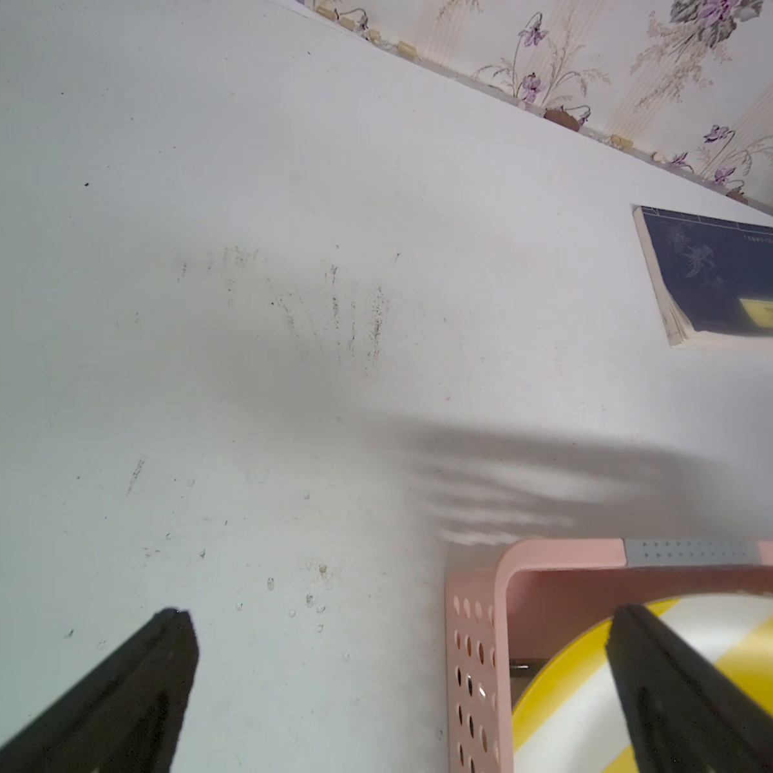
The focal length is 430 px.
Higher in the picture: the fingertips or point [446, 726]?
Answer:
In the picture, the fingertips appear higher than point [446, 726].
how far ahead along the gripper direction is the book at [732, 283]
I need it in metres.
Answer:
Approx. 0.322 metres.
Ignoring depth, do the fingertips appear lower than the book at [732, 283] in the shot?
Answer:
Yes.
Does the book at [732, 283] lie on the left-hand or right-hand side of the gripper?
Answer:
It's right for the book at [732, 283].
